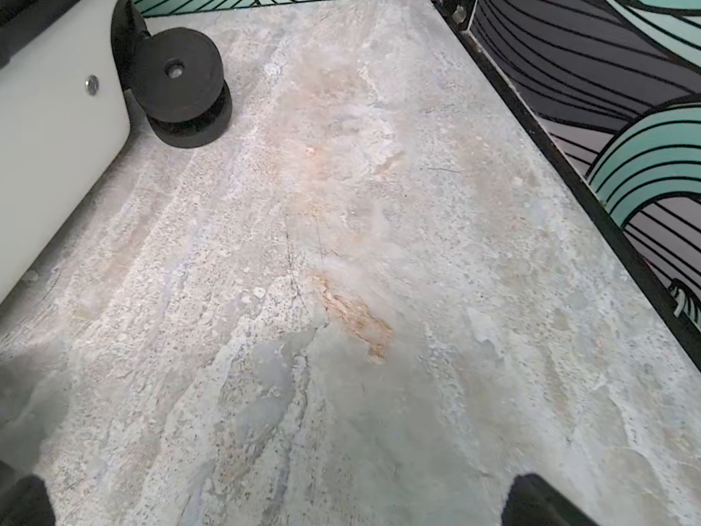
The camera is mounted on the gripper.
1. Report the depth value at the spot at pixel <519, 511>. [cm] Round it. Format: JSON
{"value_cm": 10}
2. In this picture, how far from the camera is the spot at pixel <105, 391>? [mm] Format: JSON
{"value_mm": 192}
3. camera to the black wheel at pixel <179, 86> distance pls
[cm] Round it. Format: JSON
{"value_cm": 26}
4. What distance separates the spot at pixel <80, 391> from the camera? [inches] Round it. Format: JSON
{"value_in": 7}
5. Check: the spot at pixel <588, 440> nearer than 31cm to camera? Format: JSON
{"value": true}
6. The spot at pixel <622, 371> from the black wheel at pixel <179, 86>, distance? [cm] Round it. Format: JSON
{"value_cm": 27}
